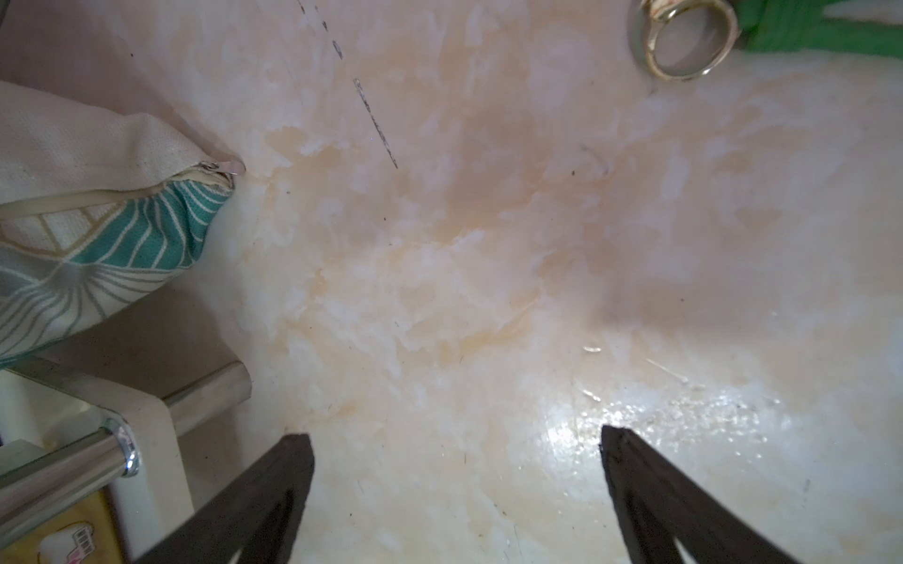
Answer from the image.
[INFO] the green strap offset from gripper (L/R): Right: 9.0 centimetres
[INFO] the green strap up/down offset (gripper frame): Up: 10.8 centimetres
